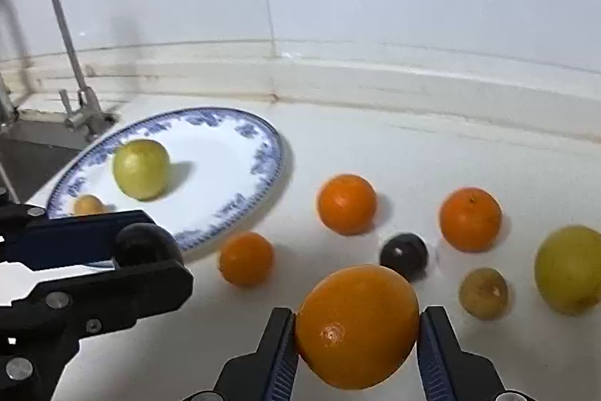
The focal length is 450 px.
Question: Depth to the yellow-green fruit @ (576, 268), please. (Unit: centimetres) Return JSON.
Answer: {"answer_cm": 21.5}

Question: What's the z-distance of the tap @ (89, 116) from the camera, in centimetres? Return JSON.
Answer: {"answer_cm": 45.9}

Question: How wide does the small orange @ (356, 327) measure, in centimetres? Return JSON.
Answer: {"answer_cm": 3.4}

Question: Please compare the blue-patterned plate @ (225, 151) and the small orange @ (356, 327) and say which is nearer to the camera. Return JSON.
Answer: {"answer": "small orange"}

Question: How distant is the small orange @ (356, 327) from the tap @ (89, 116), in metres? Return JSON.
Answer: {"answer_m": 0.495}

